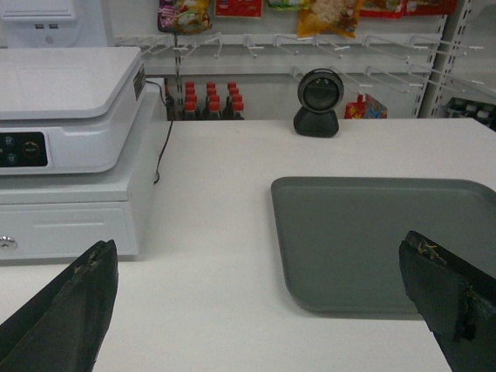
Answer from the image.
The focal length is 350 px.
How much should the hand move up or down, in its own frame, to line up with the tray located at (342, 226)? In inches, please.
9.4 in down
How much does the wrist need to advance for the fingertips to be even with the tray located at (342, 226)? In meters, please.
0.296 m
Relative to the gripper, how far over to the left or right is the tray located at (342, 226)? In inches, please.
6.0 in to the right
